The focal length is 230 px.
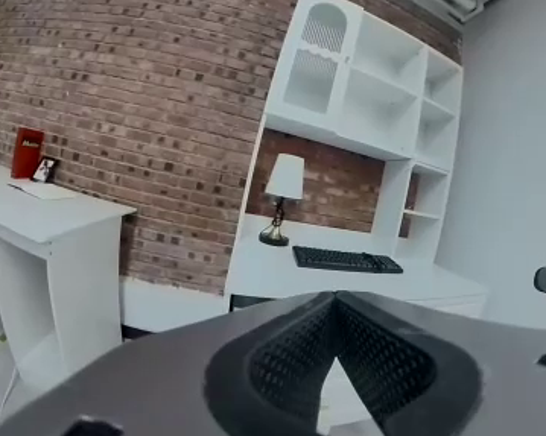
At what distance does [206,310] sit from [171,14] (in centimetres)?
161.1

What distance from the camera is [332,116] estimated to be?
835 mm

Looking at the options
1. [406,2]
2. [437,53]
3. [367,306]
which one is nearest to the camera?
[367,306]

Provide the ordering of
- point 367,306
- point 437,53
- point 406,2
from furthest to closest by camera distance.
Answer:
point 406,2
point 437,53
point 367,306

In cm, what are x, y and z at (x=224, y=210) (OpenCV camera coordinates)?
(-24.8, -3.6, 119.6)

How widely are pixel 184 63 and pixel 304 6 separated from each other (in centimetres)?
66.3

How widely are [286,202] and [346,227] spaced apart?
1.232 ft

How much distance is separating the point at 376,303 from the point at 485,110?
1732mm

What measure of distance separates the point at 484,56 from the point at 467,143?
68.5 centimetres

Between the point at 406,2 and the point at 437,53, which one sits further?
the point at 406,2

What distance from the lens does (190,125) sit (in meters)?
1.098

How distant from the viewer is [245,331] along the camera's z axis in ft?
0.265

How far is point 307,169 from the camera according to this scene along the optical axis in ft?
3.907

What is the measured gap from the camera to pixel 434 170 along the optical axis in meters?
0.966

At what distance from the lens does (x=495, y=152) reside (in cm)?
93.2

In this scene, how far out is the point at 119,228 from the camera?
1.037 metres

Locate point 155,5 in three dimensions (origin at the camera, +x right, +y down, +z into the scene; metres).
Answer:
(-0.730, -1.113, 0.935)

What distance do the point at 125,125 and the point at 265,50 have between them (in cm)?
81.8

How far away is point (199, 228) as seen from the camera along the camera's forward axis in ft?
3.944

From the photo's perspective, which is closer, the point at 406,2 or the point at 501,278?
the point at 501,278

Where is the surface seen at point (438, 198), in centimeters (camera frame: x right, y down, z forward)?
(87.6, -8.4, 101.7)

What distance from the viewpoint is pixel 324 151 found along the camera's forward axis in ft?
3.866
